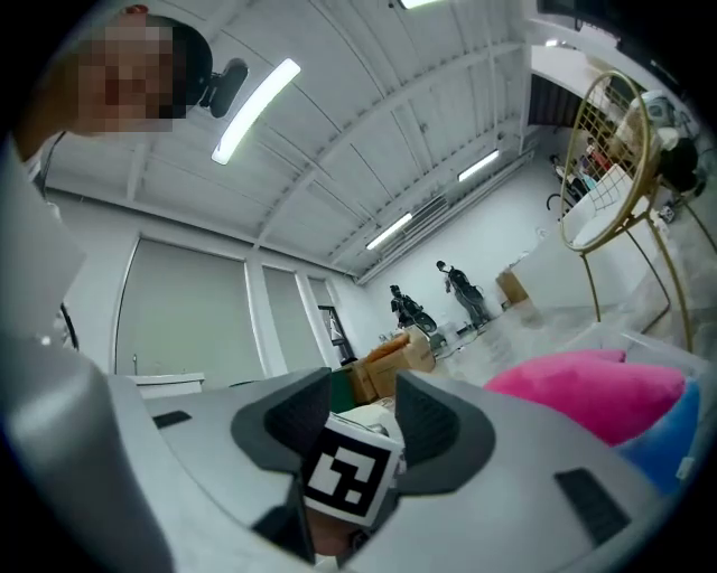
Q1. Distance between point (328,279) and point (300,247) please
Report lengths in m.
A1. Best guess: 0.998 m.

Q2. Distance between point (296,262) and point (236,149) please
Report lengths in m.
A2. Best guess: 2.173 m.

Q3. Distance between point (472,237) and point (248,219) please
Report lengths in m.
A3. Best guess: 4.618 m.

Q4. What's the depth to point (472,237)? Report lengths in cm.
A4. Somewhere near 363.9 cm.

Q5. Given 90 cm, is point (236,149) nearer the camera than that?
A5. no

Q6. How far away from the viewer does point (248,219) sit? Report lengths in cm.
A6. About 214.5 cm.

